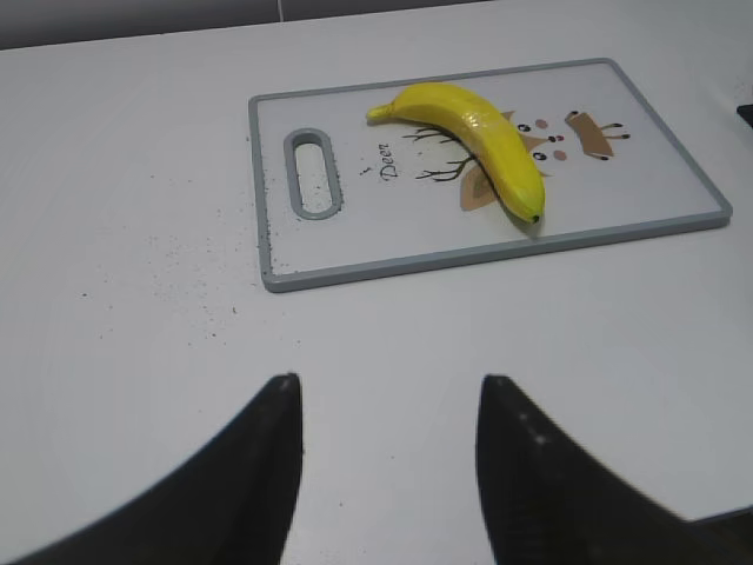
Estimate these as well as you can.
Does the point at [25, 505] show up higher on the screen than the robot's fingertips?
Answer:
no
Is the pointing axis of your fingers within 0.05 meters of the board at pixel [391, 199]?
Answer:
yes
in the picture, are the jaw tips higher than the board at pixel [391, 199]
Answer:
no
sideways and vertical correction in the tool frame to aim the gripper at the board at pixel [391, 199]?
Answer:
0.005 meters to the right; 0.038 meters down
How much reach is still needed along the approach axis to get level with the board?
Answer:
0.346 meters
